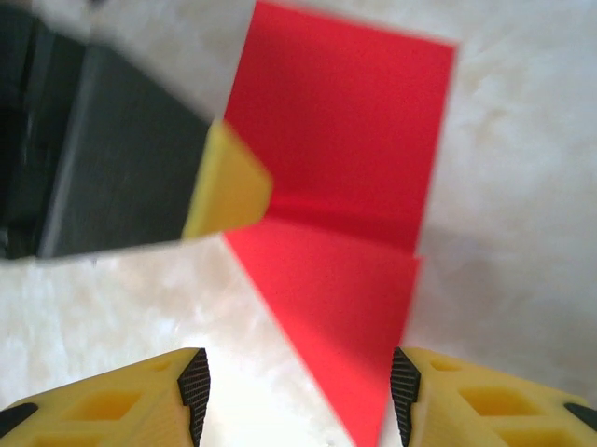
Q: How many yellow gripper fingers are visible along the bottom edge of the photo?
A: Two
Q: Give the 3D distance separating the spot at pixel (196, 75) and the sheet @ (346, 159). Use inches. Roughly is fine.
A: 5 inches.
Q: What is the distance between the camera and the spot at pixel (562, 205) in inches? Roughly is fine.
A: 6 inches.
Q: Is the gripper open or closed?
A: Open
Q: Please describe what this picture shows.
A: A creased red sheet lies on a pale mottled surface, with a blurry black and yellow object at the upper left and two yellow and black gripper fingers at the bottom.
Q: Of the spot at pixel (58, 136) and the sheet @ (346, 159), which one is farther from the camera?
A: The sheet @ (346, 159).
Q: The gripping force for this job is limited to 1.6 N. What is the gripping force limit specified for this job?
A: The gripping force limit is 1.6 N.
